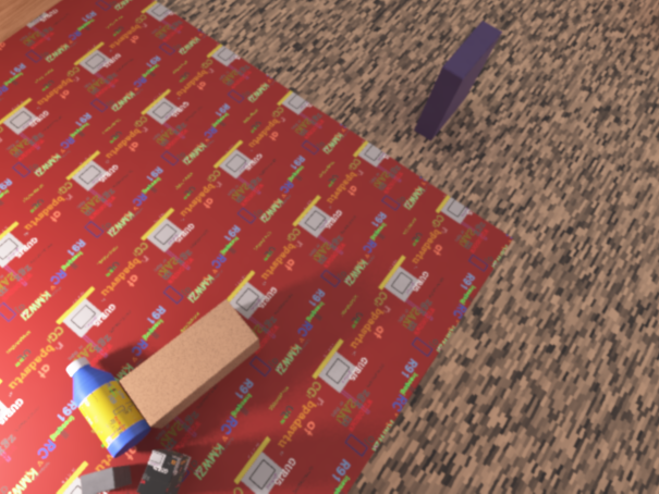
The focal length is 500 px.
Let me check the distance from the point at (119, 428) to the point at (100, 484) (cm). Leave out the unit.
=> 7.1
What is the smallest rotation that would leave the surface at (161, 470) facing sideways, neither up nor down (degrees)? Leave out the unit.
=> 90
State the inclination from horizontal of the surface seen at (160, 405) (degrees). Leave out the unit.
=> 0
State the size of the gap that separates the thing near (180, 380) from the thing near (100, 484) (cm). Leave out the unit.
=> 6.3
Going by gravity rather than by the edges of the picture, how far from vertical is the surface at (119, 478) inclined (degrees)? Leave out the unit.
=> 1
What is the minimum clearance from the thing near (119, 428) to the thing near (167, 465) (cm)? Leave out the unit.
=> 3.7
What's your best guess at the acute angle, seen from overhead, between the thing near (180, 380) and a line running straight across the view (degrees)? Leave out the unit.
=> 42
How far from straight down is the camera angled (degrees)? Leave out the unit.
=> 23
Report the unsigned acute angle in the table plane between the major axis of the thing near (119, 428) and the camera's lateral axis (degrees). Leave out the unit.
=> 47
